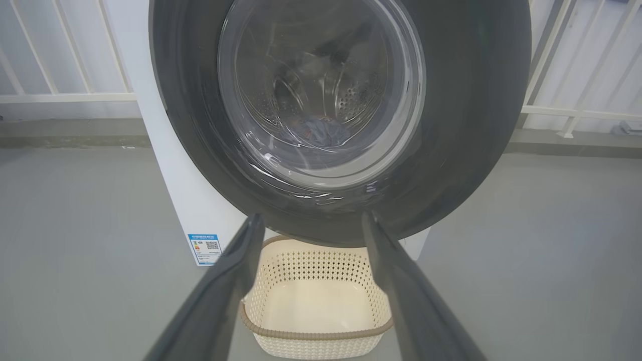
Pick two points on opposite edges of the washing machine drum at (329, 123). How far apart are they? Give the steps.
Real span ≈ 46.2 cm
Endpoints: (171, 123), (514, 123)
Span in pixels = 514 - 171 = 343 px
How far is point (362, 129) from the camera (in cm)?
46.2
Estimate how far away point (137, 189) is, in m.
0.873
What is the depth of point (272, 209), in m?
0.436
